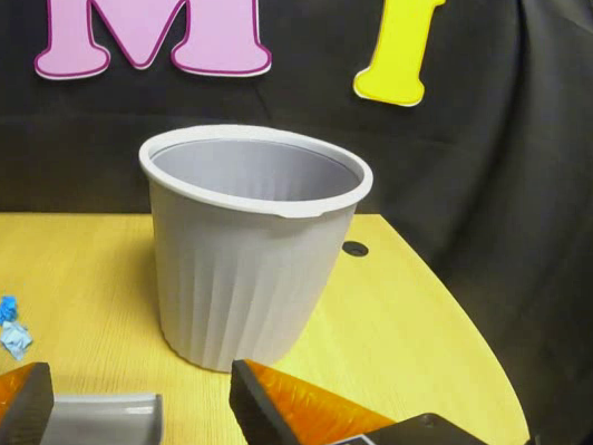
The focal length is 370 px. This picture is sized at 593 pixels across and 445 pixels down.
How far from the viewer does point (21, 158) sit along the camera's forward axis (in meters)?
0.449

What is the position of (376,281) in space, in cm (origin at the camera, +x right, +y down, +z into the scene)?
(14.4, 11.0, 60.2)

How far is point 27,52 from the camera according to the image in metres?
0.341

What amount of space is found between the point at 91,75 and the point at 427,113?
0.609 meters

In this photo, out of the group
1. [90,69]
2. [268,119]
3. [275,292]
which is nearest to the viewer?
[275,292]

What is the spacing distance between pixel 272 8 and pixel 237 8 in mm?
53

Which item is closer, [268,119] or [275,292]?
[275,292]

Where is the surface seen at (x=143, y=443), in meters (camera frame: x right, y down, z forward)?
(-0.118, 0.249, 0.265)

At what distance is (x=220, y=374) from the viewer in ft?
1.245

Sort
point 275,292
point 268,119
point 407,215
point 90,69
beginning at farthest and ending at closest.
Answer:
point 407,215 → point 268,119 → point 90,69 → point 275,292

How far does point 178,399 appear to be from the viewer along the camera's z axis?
33.2cm

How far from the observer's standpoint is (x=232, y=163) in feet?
1.328

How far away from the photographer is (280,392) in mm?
124

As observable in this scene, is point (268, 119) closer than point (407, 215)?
Yes

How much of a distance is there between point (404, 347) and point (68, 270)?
0.529m

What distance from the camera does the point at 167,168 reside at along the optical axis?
33.1 centimetres

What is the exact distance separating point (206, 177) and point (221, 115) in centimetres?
18.7

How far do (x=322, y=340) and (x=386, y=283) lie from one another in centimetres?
19.2

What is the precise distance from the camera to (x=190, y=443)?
0.939 ft

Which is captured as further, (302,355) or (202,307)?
(302,355)

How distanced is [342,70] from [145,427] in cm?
61.2

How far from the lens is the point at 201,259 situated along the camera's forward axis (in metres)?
0.267

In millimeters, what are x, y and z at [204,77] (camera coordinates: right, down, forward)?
(-118, -241, 474)
